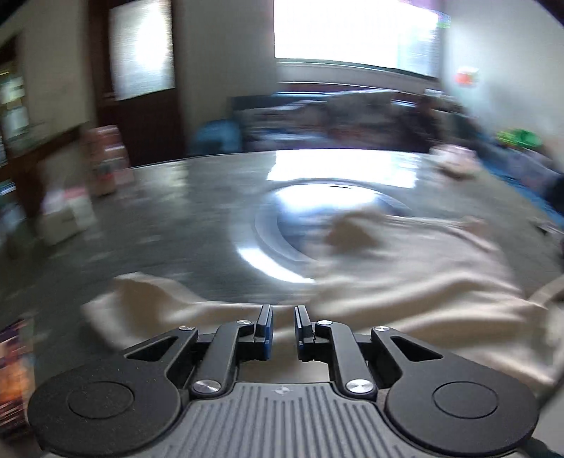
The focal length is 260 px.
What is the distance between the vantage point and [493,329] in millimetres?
190

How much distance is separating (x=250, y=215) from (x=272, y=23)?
1.949 meters

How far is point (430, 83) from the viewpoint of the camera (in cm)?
231.1

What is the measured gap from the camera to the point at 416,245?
31.6 cm

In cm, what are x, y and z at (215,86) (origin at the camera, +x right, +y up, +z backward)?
(-50.9, 121.1, -165.2)

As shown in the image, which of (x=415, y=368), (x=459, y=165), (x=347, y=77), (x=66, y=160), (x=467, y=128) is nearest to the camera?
(x=415, y=368)

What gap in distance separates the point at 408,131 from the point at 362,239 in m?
1.830

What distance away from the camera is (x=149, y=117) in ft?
5.906

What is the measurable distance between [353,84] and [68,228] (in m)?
2.773

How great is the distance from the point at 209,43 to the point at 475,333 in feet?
7.051

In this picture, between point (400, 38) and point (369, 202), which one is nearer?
point (369, 202)

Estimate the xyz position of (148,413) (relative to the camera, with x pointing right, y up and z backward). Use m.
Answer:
(-0.031, -0.038, -0.045)

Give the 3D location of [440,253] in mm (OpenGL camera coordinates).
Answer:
(205, -7, -298)

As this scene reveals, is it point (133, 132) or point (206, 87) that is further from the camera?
point (133, 132)

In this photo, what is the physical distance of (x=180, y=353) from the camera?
75 millimetres

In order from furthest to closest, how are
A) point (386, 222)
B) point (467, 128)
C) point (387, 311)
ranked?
point (467, 128), point (386, 222), point (387, 311)

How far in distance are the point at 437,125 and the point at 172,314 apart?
7.117 ft

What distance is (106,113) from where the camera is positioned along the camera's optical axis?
1.706 metres

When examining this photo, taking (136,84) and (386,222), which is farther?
(136,84)

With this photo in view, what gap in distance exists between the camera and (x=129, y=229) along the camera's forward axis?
357 mm

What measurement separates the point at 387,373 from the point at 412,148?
2.022 metres

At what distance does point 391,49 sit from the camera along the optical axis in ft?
7.073

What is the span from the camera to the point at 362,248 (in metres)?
0.313
